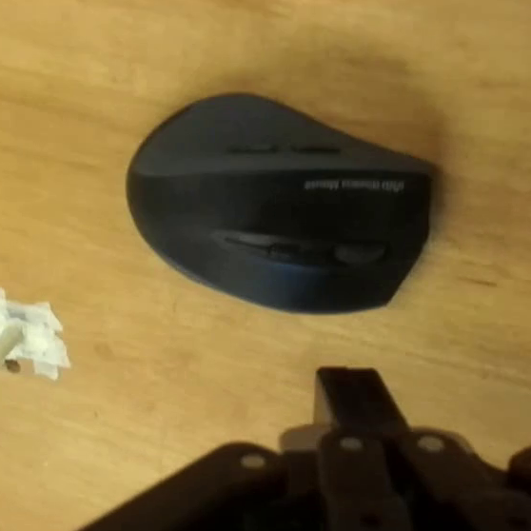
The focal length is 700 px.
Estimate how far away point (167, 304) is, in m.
0.294
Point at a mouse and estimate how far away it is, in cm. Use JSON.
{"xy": [280, 207], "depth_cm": 21.0}
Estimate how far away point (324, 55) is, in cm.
21.7
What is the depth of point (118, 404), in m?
0.339
